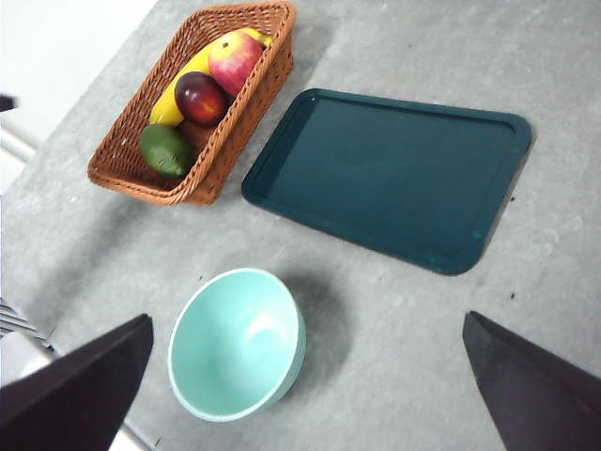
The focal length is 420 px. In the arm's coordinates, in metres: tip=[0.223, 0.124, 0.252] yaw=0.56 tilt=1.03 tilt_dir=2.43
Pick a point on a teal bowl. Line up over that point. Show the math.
Teal bowl: at (238, 335)
Where the gripper would land: (452, 435)
Gap right in the image ≈ -0.174 m
Gap up in the image ≈ 0.089 m
Image right, in the arm's axes = (cos(yaw), sin(yaw)) = (cos(0.56), sin(0.56)) = (0.847, 0.531)
Image up, in the arm's axes = (-sin(yaw), cos(yaw)) = (-0.531, 0.847)
Move = gap right × image right + gap up × image up = -0.174 × (0.847, 0.531) + 0.089 × (-0.531, 0.847) = (-0.195, -0.017) m
New position = tip + move = (0.223, 0.124) + (-0.195, -0.017) = (0.028, 0.107) m
Length of the move = √((-0.195)² + (-0.017)²) = 0.196 m
Lined up already (within 0.02 m)? 0.196 ≥ 0.02, so no
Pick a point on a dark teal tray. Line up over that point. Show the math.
Dark teal tray: at (404, 178)
Where the gripper would land: (452, 435)
Gap right in the image ≈ -0.002 m
Gap up in the image ≈ 0.216 m
Image right, in the arm's axes = (cos(yaw), sin(yaw)) = (cos(0.56), sin(0.56)) = (0.847, 0.531)
Image up, in the arm's axes = (-sin(yaw), cos(yaw)) = (-0.531, 0.847)
Move = gap right × image right + gap up × image up = -0.002 × (0.847, 0.531) + 0.216 × (-0.531, 0.847) = (-0.116, 0.182) m
New position = tip + move = (0.223, 0.124) + (-0.116, 0.182) = (0.107, 0.306) m
Length of the move = √((-0.116)² + 0.182²) = 0.216 m
Lined up already (within 0.02 m)? 0.216 ≥ 0.02, so no
